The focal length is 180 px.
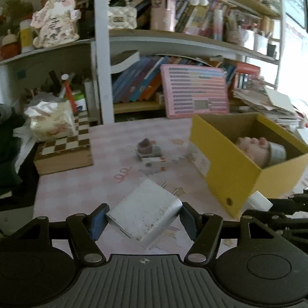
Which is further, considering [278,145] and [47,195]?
[278,145]

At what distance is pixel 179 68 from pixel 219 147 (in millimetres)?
458

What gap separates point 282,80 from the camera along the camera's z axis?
119.1cm

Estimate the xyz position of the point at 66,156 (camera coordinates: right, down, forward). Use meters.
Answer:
(-0.202, 0.004, 0.374)

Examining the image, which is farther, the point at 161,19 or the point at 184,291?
the point at 161,19

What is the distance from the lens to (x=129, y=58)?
0.558 m

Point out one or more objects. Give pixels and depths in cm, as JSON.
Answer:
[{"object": "pink board", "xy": [195, 91], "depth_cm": 67.9}, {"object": "small grey-pink toy", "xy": [147, 149], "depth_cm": 41.8}, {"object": "small white-red box", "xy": [153, 159], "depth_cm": 39.2}, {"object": "wooden chessboard box", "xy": [64, 151], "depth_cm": 37.3}, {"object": "tissue pack", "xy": [52, 121], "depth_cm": 38.3}, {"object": "large white plug adapter", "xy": [145, 211], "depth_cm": 12.7}]

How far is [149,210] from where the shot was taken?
12.8cm

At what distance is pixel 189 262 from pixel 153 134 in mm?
509

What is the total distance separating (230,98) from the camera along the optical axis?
828 mm

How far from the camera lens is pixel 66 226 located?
0.080 meters

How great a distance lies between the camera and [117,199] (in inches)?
12.87

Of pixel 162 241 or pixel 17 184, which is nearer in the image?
pixel 162 241

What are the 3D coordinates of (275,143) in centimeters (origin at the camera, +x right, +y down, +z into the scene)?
(30.8, -3.0, 37.4)

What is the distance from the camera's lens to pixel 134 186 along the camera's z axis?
360 millimetres

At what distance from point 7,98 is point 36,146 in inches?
14.29

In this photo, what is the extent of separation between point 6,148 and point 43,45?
1.033 feet

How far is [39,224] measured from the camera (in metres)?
0.072
